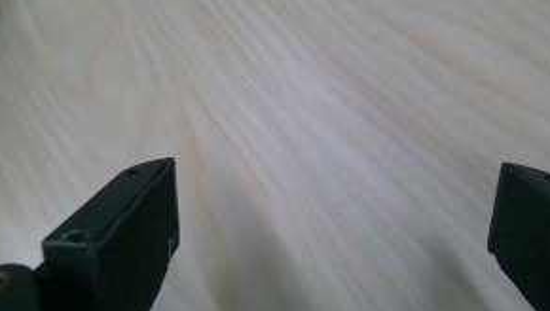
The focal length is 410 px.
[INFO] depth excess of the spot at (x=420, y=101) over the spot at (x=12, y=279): 0.079 metres.
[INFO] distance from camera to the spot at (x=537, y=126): 0.132 metres.
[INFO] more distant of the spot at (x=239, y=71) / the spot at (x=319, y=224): The spot at (x=239, y=71).
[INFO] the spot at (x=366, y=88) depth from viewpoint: 0.143 metres.
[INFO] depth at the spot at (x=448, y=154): 0.129 metres.
